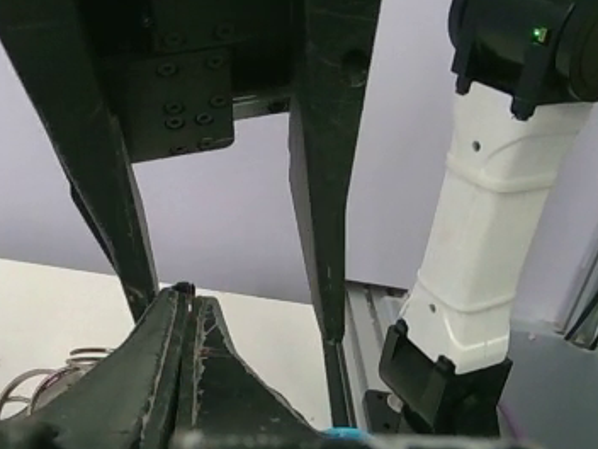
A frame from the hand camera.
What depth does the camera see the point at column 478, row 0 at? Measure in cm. 40.3 centimetres.
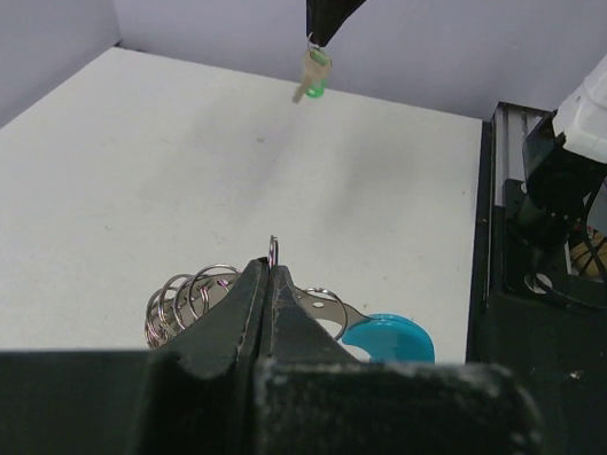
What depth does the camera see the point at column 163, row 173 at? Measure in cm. 61.5 centimetres.
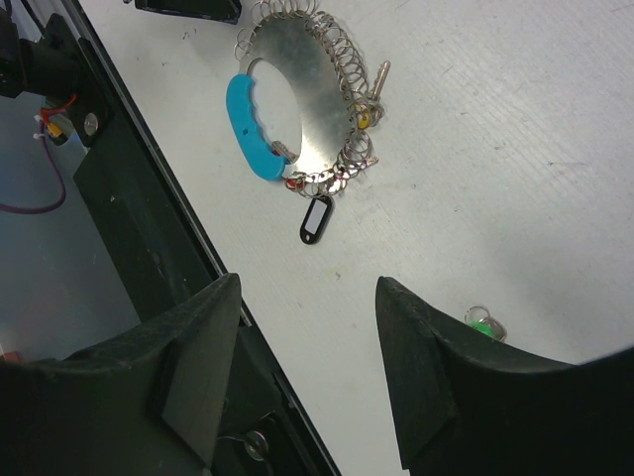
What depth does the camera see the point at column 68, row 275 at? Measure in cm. 56.5 centimetres.
